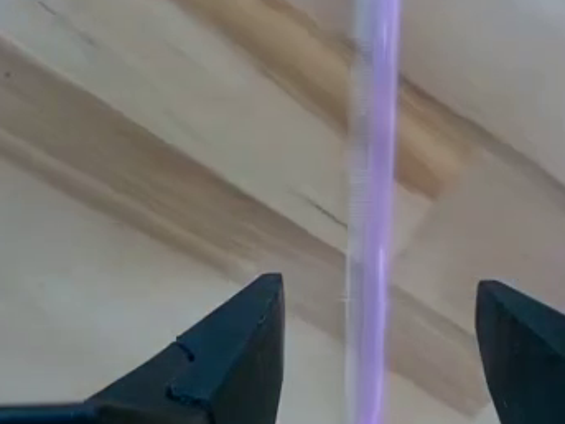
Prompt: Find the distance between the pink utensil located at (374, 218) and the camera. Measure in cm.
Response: 13.8 cm

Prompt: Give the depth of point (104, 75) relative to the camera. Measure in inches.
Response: 4.7 in

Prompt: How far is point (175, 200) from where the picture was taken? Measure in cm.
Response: 12.9 cm

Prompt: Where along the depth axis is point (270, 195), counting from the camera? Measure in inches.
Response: 5.2 in

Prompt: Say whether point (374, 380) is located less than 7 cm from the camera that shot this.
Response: nope

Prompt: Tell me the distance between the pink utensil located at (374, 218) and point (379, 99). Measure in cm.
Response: 3.0 cm

